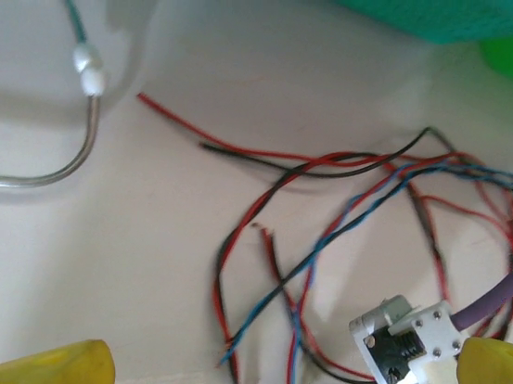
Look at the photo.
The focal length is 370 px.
The teal basket at [438, 20]: offset from the fingertips, in the hand frame, in cm?
Answer:
Shift 10 cm right, 9 cm up and 21 cm forward.
